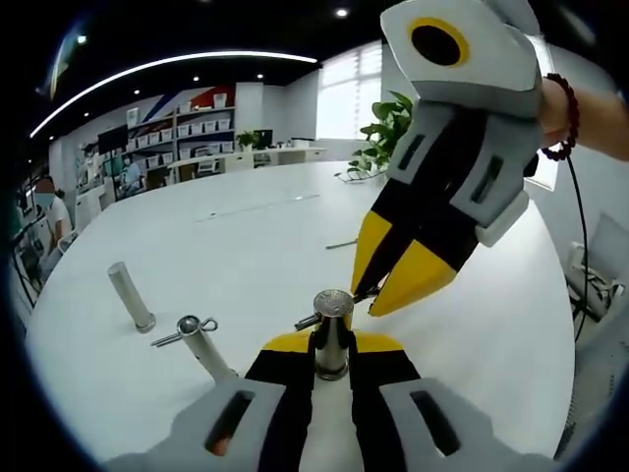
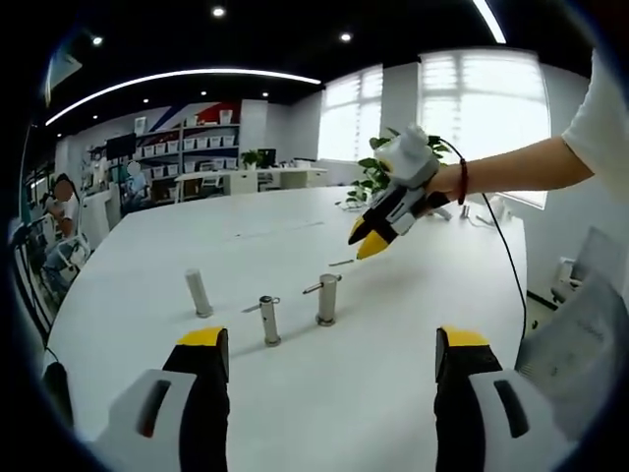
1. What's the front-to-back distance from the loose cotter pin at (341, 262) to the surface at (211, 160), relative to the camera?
around 381.3 cm
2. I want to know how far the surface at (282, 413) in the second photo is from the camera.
around 13.2 cm
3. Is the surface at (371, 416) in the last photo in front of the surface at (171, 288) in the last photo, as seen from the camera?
yes
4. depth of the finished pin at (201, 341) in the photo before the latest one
around 7.8 cm
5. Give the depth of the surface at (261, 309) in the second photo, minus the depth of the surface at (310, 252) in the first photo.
-7.7 cm
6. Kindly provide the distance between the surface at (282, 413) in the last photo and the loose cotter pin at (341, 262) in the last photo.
around 30.3 cm
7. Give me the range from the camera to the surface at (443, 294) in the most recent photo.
around 31.3 cm
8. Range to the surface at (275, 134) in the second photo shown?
around 503.6 cm
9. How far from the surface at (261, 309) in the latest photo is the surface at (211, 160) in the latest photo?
around 526.3 cm
